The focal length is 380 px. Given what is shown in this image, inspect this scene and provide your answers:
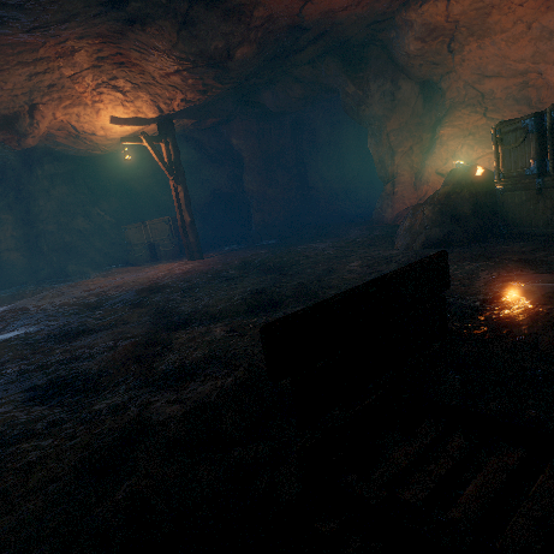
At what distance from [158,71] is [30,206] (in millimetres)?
12042

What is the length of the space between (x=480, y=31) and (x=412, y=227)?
5082 mm

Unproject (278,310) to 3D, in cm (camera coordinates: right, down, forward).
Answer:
(1, 40, 455)

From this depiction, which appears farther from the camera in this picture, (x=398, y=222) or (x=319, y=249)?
(x=398, y=222)

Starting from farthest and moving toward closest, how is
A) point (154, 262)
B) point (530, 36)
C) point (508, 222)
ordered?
point (154, 262) → point (530, 36) → point (508, 222)

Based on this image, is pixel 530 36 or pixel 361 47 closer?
pixel 530 36

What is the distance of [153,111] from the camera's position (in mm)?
11544

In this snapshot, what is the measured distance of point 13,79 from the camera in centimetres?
913

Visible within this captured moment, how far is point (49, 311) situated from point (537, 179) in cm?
887

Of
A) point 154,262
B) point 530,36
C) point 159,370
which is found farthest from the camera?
point 154,262

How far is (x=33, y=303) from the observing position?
9.18 metres

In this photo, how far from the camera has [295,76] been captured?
1203cm

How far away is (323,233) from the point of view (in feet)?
46.1

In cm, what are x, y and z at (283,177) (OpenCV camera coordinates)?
(24, -424, 1644)

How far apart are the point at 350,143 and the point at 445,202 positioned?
1284 centimetres

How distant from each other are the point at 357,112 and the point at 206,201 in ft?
29.7

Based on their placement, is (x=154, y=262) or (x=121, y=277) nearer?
(x=121, y=277)

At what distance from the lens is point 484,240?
6.53m

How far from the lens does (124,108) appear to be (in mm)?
11167

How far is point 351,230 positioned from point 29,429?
1170 cm

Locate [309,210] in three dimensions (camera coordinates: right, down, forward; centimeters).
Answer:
(146, -300, 1752)

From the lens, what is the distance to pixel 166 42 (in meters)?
7.66

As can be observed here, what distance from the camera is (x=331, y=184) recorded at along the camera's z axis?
62.6ft
